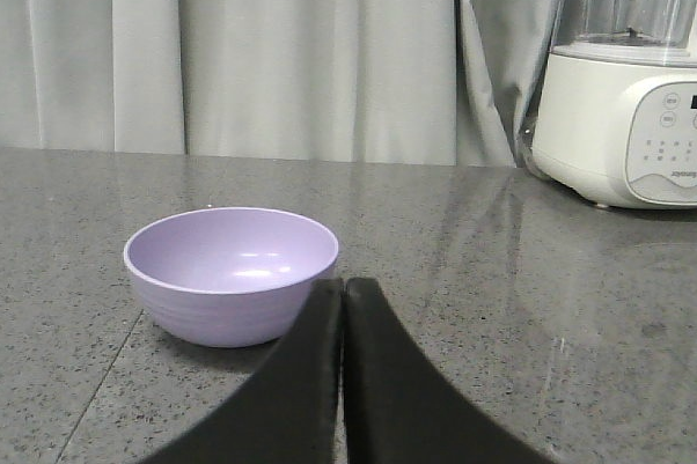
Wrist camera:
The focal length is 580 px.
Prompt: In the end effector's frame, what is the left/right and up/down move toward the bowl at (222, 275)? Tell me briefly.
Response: Go 8.5 centimetres left and 14.3 centimetres down.

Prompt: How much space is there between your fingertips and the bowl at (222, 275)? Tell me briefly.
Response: Distance is 30.7 centimetres.

